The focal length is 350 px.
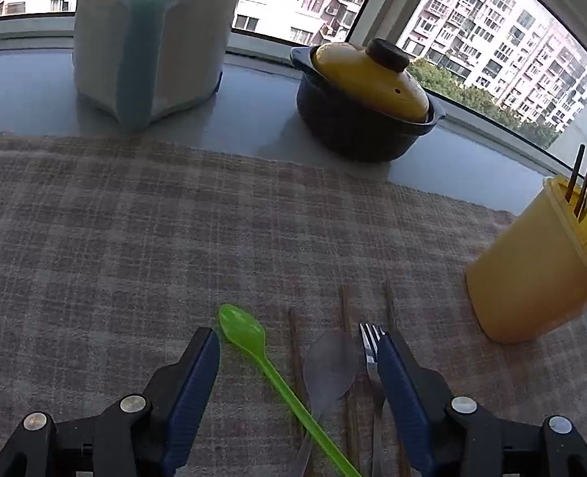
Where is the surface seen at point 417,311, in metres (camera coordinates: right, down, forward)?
(0.107, 0.063, 0.284)

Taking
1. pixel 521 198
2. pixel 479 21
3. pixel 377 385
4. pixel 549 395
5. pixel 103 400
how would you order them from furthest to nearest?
pixel 521 198 → pixel 479 21 → pixel 549 395 → pixel 377 385 → pixel 103 400

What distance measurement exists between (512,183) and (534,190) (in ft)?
0.32

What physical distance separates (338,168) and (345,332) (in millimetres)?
188

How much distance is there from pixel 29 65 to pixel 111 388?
1.386ft

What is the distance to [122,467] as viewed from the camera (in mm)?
52

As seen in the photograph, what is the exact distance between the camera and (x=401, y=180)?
0.40 meters

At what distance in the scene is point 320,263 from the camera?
27.8 centimetres

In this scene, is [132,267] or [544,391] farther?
[544,391]

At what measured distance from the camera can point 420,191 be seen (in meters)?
0.39

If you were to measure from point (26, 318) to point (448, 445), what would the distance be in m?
0.23

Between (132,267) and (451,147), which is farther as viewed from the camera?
(451,147)

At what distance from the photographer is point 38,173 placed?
23.3 cm

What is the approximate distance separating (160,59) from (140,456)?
11.00 inches

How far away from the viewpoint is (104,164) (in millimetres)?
263

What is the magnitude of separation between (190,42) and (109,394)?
0.917ft

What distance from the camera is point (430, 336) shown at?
273 mm

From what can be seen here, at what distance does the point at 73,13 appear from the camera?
36.5cm

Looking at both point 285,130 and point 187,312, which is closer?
point 187,312

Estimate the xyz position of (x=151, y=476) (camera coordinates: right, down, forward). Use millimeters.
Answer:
(-32, 53, 60)

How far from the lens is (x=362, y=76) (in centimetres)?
32.3

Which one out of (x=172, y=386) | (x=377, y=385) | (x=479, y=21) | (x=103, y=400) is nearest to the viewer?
(x=172, y=386)

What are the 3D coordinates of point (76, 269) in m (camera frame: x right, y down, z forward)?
(-0.148, 0.020, 0.204)
